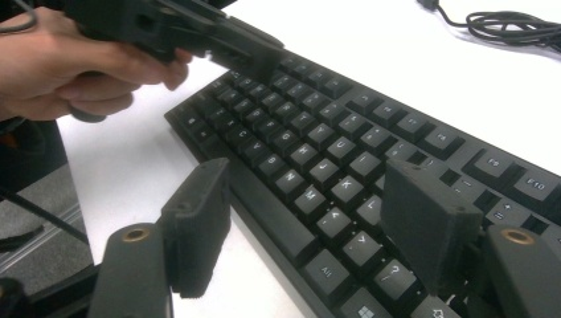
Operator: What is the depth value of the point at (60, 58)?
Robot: ~16.8 cm
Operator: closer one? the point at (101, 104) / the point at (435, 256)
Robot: the point at (435, 256)
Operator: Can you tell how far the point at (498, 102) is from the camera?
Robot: ~19.6 cm
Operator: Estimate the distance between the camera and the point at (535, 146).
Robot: ~16.9 cm
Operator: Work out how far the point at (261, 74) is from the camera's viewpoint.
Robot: ~18.3 cm
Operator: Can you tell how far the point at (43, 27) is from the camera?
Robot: ~17.0 cm
